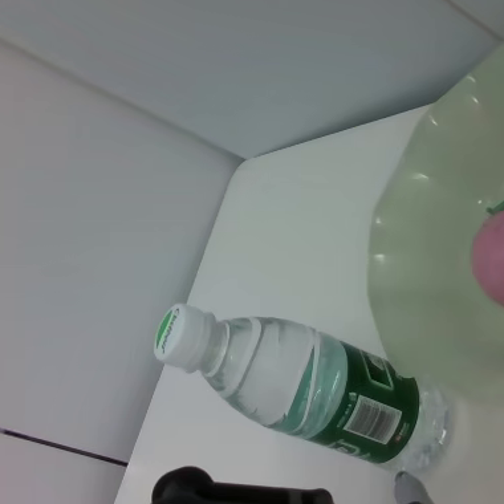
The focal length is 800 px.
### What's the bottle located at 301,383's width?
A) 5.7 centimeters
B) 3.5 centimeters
A

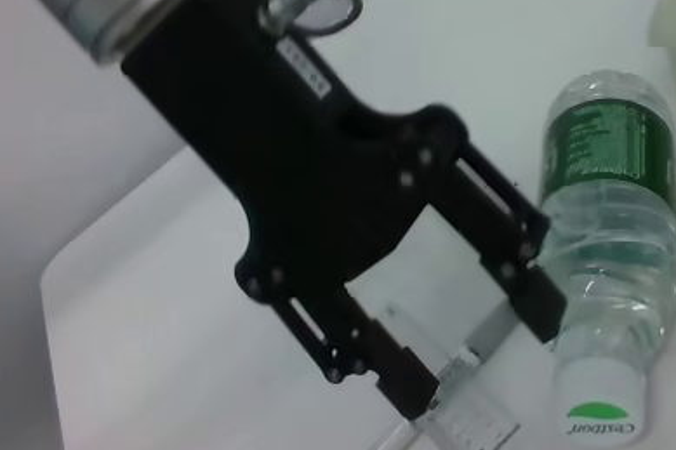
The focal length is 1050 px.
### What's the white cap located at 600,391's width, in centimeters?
3.0 centimeters

